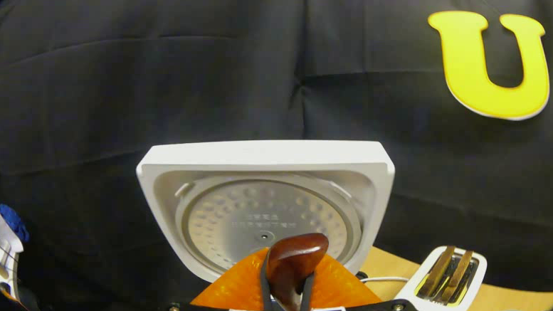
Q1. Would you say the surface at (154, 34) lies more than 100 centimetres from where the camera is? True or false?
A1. false

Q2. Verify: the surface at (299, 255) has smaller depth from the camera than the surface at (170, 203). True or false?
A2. true

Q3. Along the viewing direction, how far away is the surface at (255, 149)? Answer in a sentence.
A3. That's 17.5 centimetres.

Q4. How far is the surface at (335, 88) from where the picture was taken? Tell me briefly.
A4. 65.5 centimetres or so.

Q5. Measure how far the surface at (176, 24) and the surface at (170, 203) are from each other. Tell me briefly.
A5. Approximately 66.1 centimetres.

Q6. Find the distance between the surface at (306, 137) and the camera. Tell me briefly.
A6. About 74.1 centimetres from the camera.

